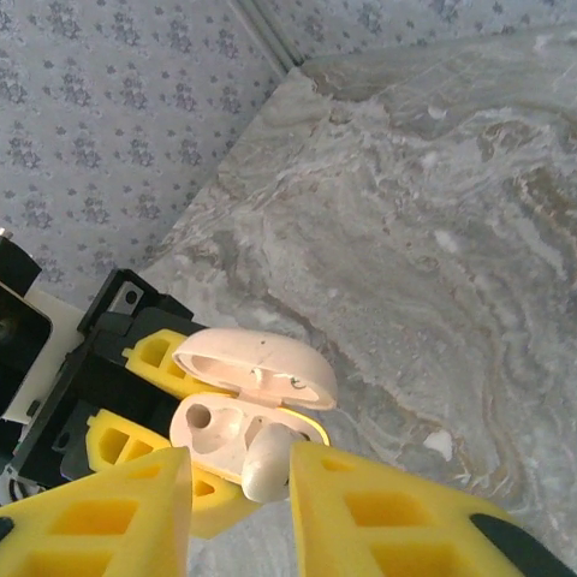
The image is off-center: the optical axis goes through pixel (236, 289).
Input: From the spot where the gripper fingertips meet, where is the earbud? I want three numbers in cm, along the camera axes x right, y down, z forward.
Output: 0.8, 1.2, 3.4
